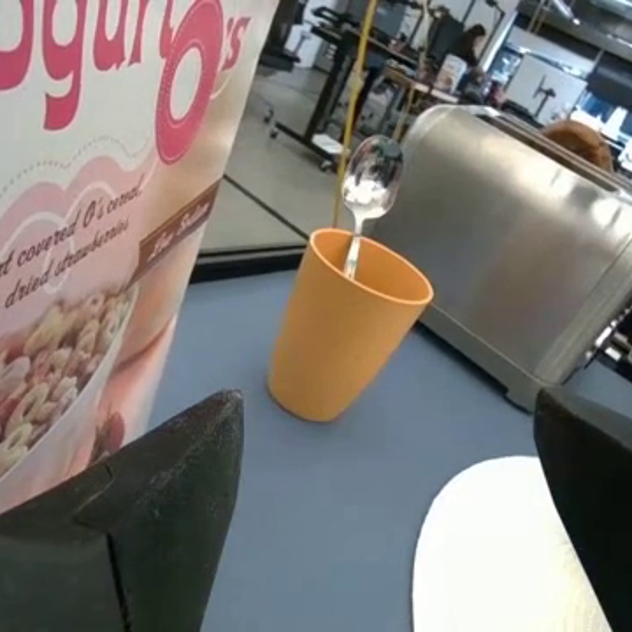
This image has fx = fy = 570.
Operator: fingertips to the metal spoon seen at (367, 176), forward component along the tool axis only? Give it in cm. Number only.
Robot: 27.1
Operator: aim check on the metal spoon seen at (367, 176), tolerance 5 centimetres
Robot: yes
